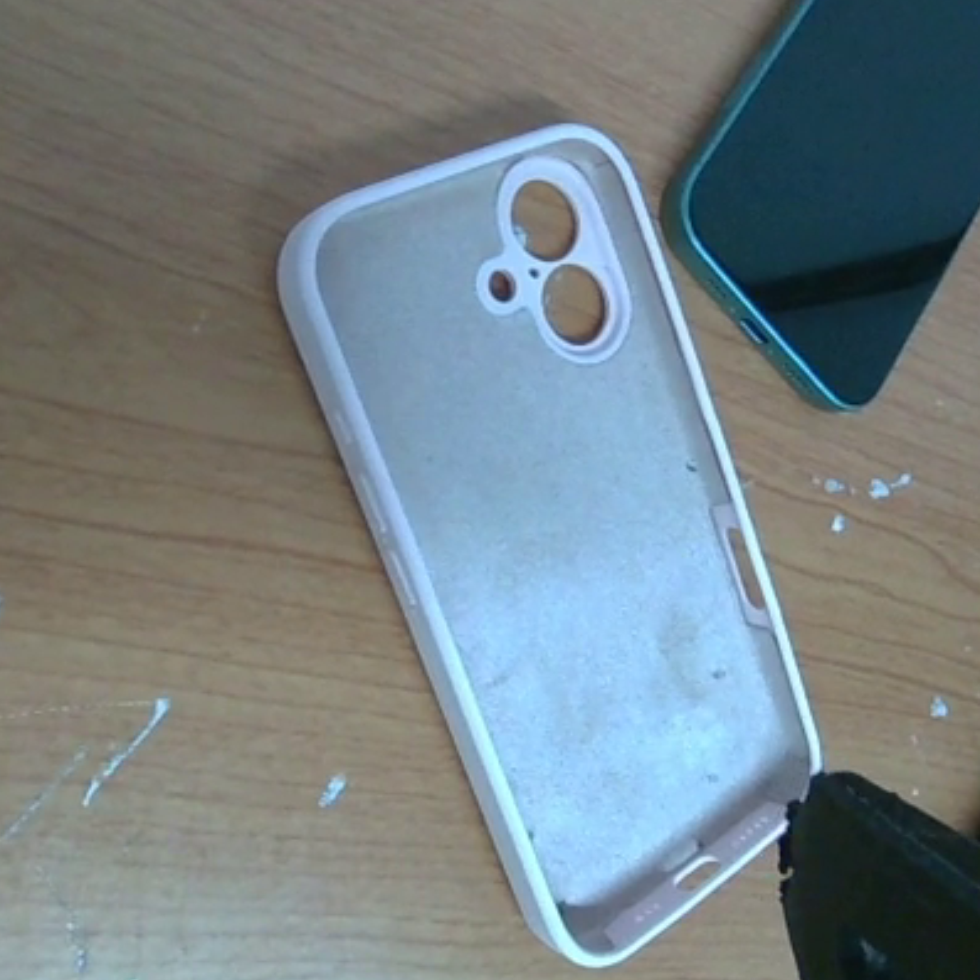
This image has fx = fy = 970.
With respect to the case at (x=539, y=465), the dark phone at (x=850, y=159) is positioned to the right in the frame.
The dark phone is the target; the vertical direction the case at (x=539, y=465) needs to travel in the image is up.
